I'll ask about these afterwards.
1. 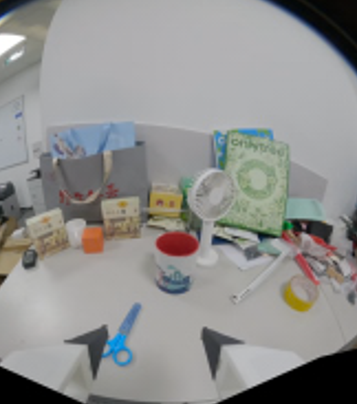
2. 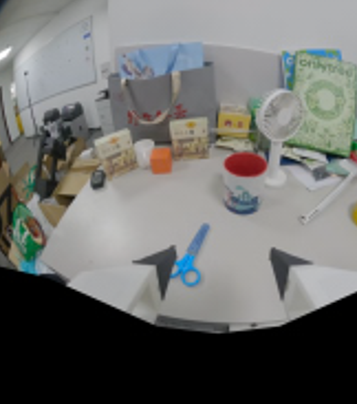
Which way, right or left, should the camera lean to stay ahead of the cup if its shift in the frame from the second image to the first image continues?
left
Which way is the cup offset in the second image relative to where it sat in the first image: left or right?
right
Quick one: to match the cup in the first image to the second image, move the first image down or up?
up
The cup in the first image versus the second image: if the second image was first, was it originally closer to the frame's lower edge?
no
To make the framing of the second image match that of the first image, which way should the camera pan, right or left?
right
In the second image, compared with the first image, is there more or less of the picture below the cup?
more
